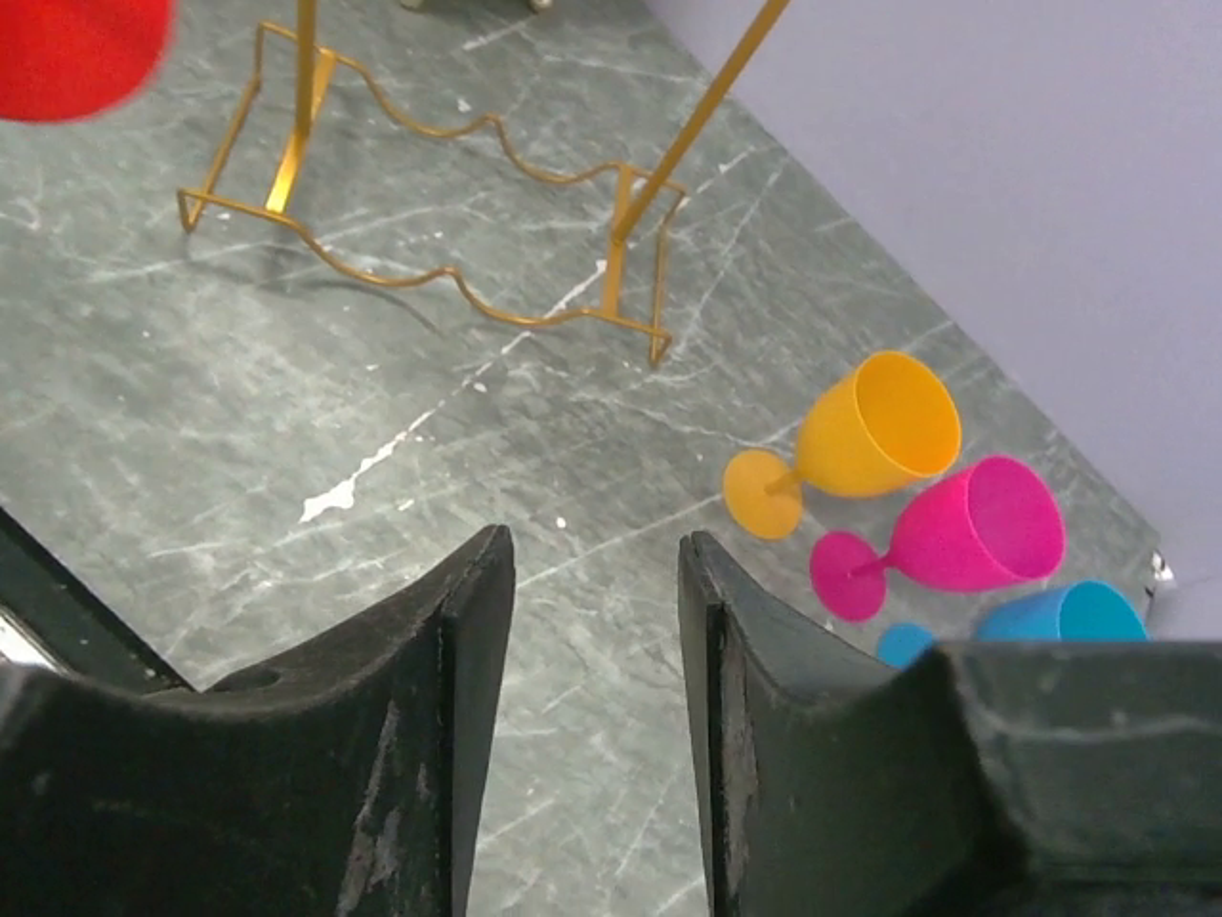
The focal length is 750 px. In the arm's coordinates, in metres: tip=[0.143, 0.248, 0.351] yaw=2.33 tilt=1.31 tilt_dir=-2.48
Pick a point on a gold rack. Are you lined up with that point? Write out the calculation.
Gold rack: at (312, 86)
Spot straight below the gripper: (411, 698)
Error right in the picture ~ -0.113 m
Error up in the picture ~ 0.349 m
Picture right, in the arm's axes = (cos(yaw), sin(yaw)) = (cos(2.33), sin(2.33)) = (-0.688, 0.725)
Picture up, in the arm's axes = (-sin(yaw), cos(yaw)) = (-0.725, -0.688)
Move = error right * picture right + error up * picture up = -0.113 * (-0.688, 0.725) + 0.349 * (-0.725, -0.688) = (-0.175, -0.322) m
Goal = tip + move = (0.143, 0.248) + (-0.175, -0.322) = (-0.032, -0.074) m
Distance to move = sqrt((-0.175)**2 + (-0.322)**2) = 0.366 m
Lined up (within 0.02 m)? 0.366 >= 0.02, so no
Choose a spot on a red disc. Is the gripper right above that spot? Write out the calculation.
Red disc: at (73, 56)
Spot straight below the gripper: (411, 698)
Error right in the picture ~ -0.127 m
Error up in the picture ~ 0.111 m
Picture right, in the arm's axes = (cos(yaw), sin(yaw)) = (cos(2.33), sin(2.33)) = (-0.688, 0.725)
Picture up, in the arm's axes = (-sin(yaw), cos(yaw)) = (-0.725, -0.688)
Move = error right * picture right + error up * picture up = -0.127 * (-0.688, 0.725) + 0.111 * (-0.725, -0.688) = (0.007, -0.168) m
Goal = tip + move = (0.143, 0.248) + (0.007, -0.168) = (0.150, 0.080) m
Distance to move = sqrt(0.007**2 + (-0.168)**2) = 0.168 m
Lined up (within 0.02 m)? 0.168 >= 0.02, so no
